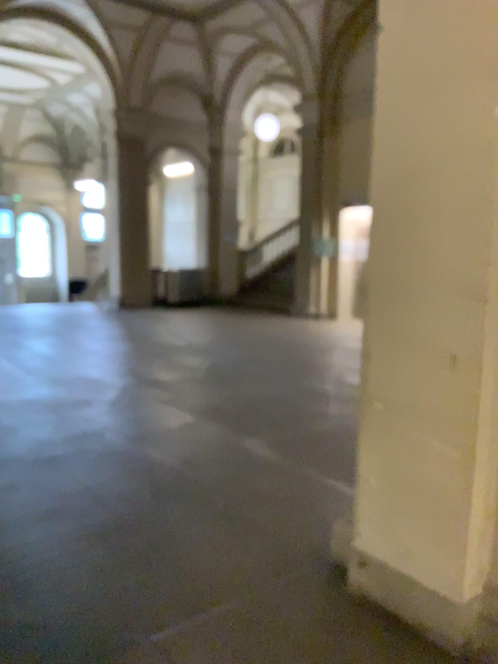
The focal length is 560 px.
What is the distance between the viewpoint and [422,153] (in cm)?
217

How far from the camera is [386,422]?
241cm

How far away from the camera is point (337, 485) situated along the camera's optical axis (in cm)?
381

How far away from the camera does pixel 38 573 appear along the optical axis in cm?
270

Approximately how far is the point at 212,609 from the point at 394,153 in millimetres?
2075

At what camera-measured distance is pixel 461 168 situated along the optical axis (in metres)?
2.05

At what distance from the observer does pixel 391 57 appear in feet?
7.40

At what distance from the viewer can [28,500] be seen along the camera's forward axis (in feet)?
11.3

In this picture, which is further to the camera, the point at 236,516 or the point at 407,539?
the point at 236,516

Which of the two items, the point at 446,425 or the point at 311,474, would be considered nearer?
the point at 446,425

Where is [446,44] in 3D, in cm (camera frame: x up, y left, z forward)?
(105, -72, 207)

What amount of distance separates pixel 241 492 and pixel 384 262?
1956mm

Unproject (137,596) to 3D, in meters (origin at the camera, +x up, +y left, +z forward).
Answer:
(-1.20, 0.51, 2.53)

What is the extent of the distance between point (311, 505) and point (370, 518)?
3.35 feet

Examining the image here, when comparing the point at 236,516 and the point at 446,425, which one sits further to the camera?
the point at 236,516

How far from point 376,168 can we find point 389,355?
0.78 m

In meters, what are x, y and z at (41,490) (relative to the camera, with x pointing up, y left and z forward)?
(-1.02, 1.33, 3.60)

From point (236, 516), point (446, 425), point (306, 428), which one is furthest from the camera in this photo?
point (306, 428)

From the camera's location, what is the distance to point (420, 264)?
2.22 meters

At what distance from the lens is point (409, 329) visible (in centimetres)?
228

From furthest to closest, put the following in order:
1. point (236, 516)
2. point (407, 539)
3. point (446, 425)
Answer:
point (236, 516)
point (407, 539)
point (446, 425)

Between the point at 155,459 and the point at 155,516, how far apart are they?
0.90 metres

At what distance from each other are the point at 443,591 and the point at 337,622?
47 cm
